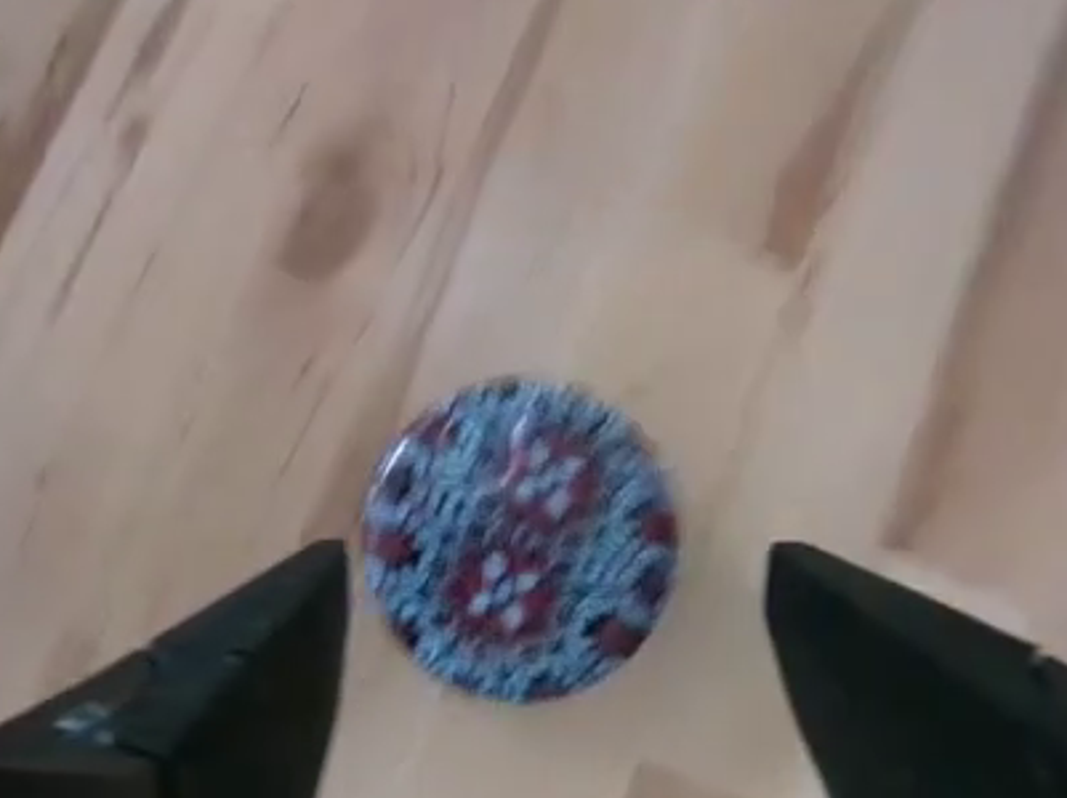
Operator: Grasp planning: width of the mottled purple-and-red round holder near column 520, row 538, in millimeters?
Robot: 61 mm.
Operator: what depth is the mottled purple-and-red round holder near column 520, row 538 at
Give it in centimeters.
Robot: 16 cm.
